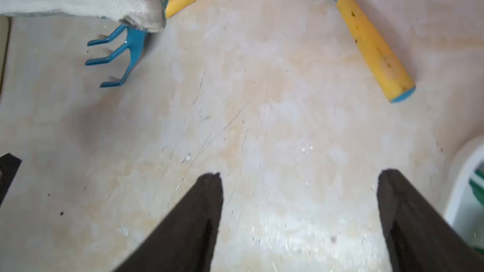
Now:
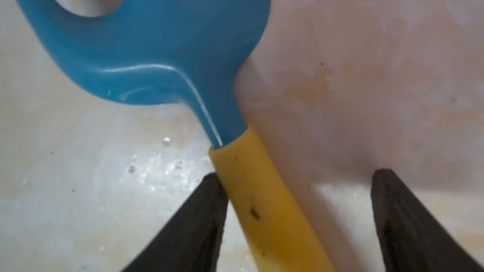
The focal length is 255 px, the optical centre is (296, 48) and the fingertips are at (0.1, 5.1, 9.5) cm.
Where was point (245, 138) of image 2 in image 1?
out of view
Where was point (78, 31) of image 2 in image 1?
out of view
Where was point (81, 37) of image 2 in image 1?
out of view
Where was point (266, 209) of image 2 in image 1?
[356, 13]
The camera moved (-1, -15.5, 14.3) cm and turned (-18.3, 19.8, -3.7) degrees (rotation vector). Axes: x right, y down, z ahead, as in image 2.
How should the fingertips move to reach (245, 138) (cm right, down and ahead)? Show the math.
Match in image 1: out of view, so can't triangulate
Depth by eye ≈ 8.4 cm
Right of the camera ≈ -1.7 cm
Down from the camera ≈ 2.8 cm
From the fingertips = (right, down, depth) − fingertips = (-1.7, 2.8, 8.4) − (0.1, 5.1, 9.5) = (-1.8, -2.3, -1.1) cm
Would closing now pinch that exact spot? no
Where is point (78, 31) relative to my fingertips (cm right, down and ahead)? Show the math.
Match in image 1: out of view, so can't triangulate
Depth by eye ≈ 8.0 cm
Right of the camera = (x − centre x) × depth / focal length = (78 − 296) × 8.0 / 255 = -6.8 cm
Down from the camera = (y − centre y) × depth / focal length = (31 − 48) × 8.0 / 255 = -0.5 cm
From the fingertips = (right, down, depth) − fingertips = (-6.8, -0.5, 8.0) − (0.1, 5.1, 9.5) = (-6.9, -5.6, -1.5) cm
Would closing now pinch that exact spot? no
